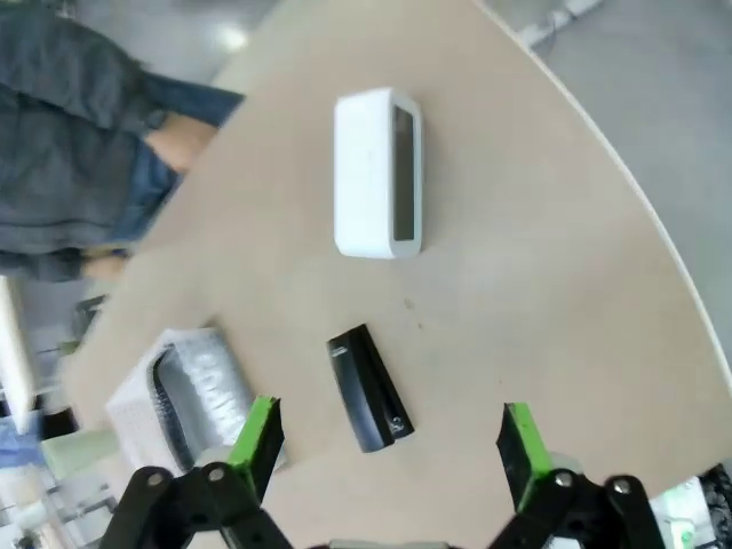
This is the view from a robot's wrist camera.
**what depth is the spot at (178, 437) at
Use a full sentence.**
In camera coordinates, the spot at (178, 437) has a depth of 0.460 meters.

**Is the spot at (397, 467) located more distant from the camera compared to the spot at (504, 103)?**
Yes

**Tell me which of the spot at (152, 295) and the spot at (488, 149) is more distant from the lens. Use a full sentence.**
Measured from the camera, the farther of the spot at (152, 295) and the spot at (488, 149) is the spot at (152, 295).

